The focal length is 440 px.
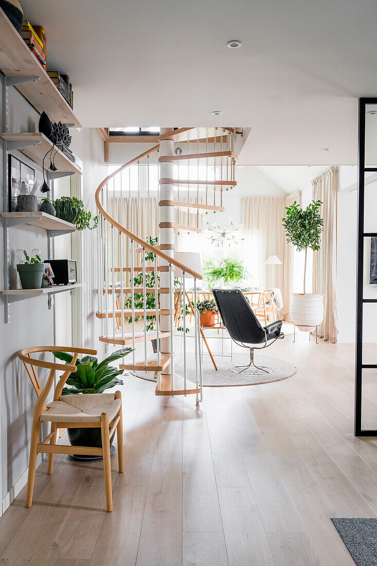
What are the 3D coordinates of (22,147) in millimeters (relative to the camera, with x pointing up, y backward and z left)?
(703, -2270, 862)

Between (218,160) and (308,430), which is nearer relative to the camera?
(308,430)

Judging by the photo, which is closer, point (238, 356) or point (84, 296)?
point (84, 296)

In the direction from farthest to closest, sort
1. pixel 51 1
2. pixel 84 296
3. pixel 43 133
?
pixel 84 296, pixel 43 133, pixel 51 1

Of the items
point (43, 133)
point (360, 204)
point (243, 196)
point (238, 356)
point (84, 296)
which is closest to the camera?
point (43, 133)

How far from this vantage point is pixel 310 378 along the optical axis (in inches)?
188

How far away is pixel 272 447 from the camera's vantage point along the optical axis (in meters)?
2.96

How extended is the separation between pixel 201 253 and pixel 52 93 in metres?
8.00

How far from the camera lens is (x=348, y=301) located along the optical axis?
7.00m

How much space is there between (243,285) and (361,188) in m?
6.20

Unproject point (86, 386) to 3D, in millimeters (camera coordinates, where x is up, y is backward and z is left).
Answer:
(-680, -2885, 675)

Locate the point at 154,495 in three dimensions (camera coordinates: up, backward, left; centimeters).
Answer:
(-114, -235, 19)

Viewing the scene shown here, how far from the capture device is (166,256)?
364 centimetres

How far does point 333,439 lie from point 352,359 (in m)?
2.84

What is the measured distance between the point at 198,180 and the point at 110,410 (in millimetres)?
2977

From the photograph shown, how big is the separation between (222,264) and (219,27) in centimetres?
796

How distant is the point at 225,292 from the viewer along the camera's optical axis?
4684 millimetres

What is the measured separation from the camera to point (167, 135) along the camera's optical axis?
14.6 ft

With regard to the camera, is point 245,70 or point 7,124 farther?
point 245,70

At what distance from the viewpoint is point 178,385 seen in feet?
13.1

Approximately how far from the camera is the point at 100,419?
2240 mm

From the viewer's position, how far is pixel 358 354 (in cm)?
323

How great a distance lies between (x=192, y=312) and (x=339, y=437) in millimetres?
3279
